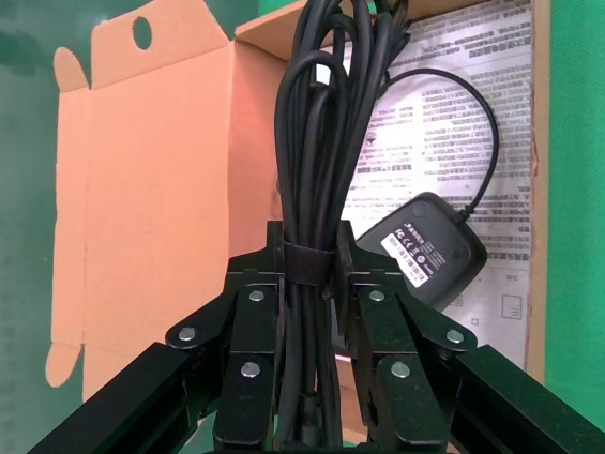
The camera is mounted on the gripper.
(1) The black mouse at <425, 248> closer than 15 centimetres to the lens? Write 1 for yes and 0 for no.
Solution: 0
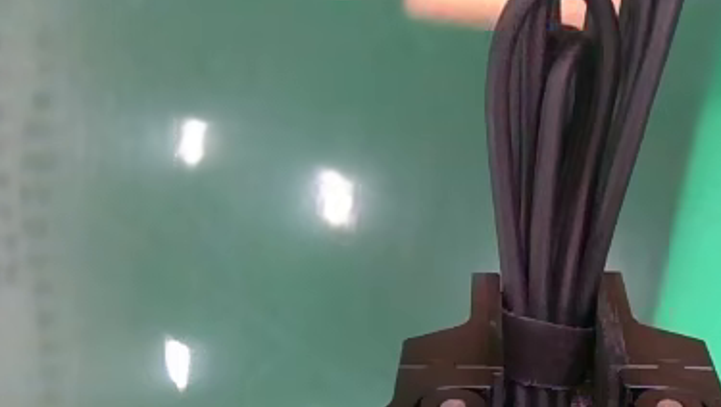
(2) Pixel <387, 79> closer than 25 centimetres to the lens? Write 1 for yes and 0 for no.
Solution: 0
